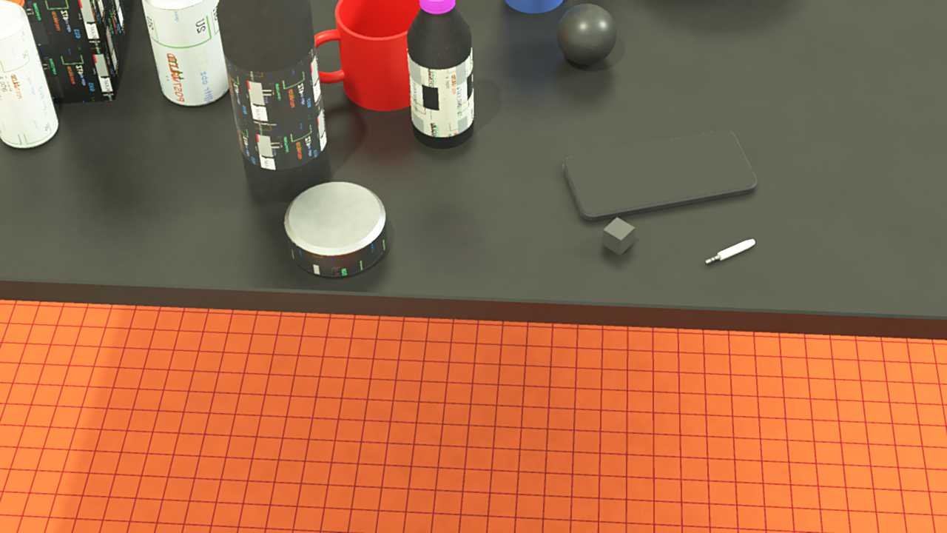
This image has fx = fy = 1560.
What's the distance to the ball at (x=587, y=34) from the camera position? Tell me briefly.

Looks like 1.44m.

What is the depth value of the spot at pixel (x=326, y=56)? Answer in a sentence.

It's about 1.50m away.

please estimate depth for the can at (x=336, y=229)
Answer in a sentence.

The depth is 1.30m.

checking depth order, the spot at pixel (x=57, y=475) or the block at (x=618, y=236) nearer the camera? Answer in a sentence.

The block at (x=618, y=236) is the nearer one.

